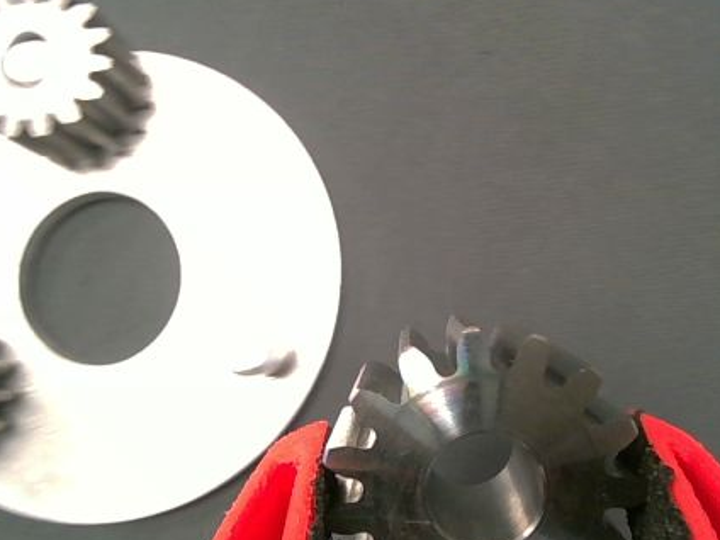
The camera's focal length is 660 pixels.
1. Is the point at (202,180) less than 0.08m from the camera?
No
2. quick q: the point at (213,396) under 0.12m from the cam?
No
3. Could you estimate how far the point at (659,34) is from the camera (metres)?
Estimated at 0.191m.
